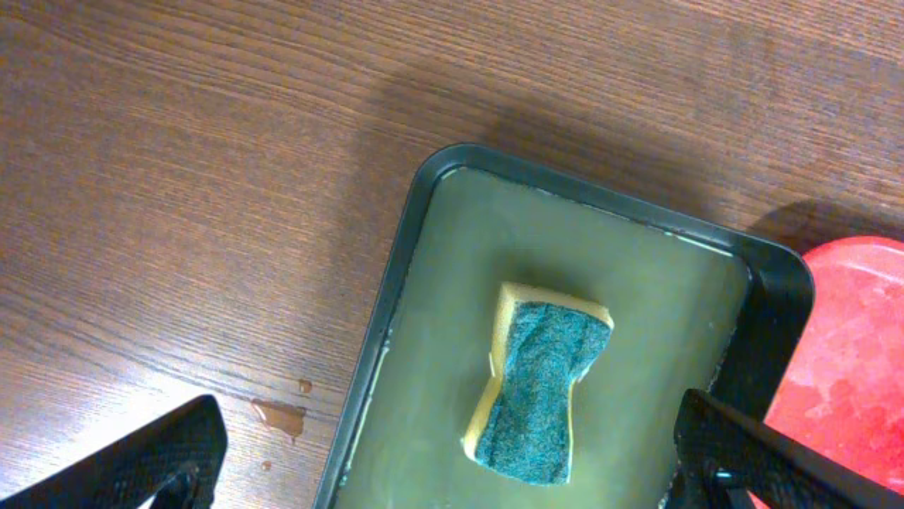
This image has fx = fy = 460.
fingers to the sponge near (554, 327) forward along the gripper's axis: 4.3 in
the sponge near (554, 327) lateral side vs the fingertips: right
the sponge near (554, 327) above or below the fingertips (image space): above
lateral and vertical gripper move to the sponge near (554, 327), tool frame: 1.9 in to the right, 2.1 in down
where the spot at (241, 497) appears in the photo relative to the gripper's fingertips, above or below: below
